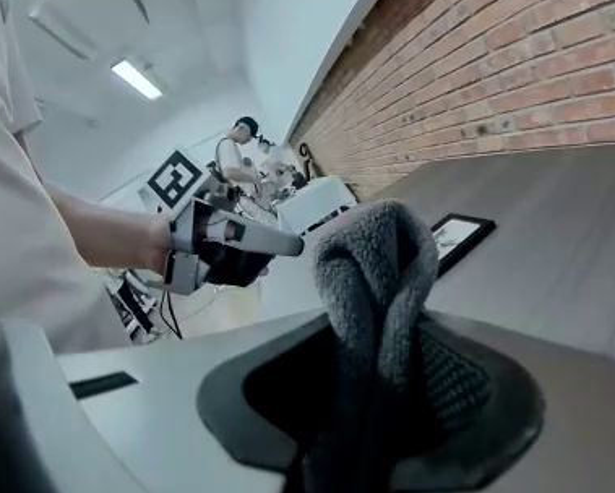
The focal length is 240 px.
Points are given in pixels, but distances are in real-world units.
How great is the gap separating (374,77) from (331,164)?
1501mm

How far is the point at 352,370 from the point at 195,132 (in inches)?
184.19

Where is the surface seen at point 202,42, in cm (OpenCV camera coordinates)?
(-162.7, -259.6, 266.4)

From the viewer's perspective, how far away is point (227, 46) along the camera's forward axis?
2943mm

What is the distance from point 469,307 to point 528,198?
272mm

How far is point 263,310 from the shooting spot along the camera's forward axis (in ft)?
1.93

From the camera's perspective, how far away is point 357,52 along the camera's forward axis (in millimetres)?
954

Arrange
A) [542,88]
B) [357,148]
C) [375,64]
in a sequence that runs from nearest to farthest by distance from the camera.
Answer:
[542,88]
[375,64]
[357,148]

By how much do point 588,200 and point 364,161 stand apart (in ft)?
4.96

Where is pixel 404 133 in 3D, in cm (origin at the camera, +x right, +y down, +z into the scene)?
(44.0, -52.4, 99.8)

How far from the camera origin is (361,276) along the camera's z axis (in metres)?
0.09

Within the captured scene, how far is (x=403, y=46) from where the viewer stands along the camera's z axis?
671mm

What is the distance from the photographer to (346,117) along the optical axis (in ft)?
4.94

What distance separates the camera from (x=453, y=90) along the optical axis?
0.59 metres

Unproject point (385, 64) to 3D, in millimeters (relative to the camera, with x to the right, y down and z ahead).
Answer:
(296, -776, 824)

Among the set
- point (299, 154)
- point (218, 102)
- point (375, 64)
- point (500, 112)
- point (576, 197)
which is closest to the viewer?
point (576, 197)

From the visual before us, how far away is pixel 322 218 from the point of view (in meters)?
2.24

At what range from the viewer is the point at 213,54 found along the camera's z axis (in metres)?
3.04

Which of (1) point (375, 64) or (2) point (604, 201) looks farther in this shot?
(1) point (375, 64)

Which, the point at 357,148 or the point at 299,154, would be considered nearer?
the point at 357,148

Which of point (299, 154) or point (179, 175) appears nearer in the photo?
point (179, 175)

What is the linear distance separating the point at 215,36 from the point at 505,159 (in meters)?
3.80

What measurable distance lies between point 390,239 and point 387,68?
1096 millimetres
